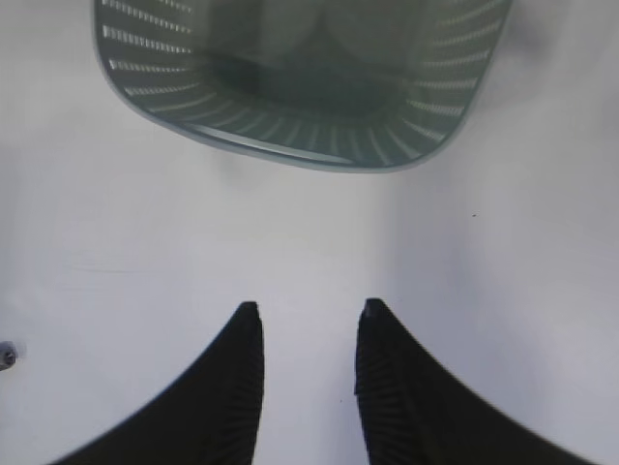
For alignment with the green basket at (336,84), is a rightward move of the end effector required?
yes
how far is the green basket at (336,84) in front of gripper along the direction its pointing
0.172m
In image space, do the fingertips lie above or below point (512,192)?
below
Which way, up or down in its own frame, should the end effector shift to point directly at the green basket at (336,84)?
up
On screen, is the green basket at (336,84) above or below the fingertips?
above
